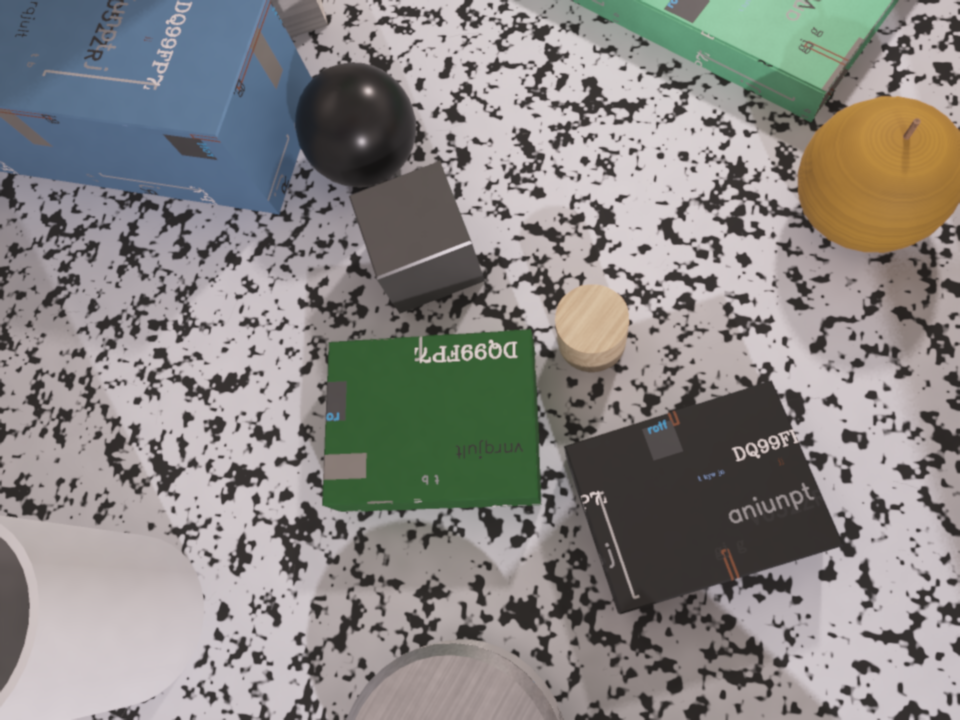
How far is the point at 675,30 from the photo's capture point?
14.72 inches

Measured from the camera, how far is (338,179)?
36.1 cm

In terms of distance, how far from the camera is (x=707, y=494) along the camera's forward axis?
29.7 centimetres

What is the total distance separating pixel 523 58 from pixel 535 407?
19.0 centimetres

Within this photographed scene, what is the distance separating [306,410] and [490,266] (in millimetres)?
110

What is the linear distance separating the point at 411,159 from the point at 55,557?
0.239 metres

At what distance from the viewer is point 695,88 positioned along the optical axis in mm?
381

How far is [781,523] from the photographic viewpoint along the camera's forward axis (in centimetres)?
29.0

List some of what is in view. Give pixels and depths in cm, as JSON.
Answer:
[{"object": "block", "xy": [416, 238], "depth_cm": 32.9}, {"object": "box", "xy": [699, 497], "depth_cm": 29.7}]

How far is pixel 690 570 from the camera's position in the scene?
0.951ft

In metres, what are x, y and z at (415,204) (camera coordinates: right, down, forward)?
(-0.028, -0.067, 0.334)

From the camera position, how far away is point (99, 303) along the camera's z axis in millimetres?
391

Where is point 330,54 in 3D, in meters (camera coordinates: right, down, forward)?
(-0.081, -0.165, 0.417)

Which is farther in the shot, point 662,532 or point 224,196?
point 224,196

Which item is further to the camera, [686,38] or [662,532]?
[686,38]

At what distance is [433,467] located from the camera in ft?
1.035

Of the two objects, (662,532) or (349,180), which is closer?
(662,532)

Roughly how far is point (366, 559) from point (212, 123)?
0.648ft
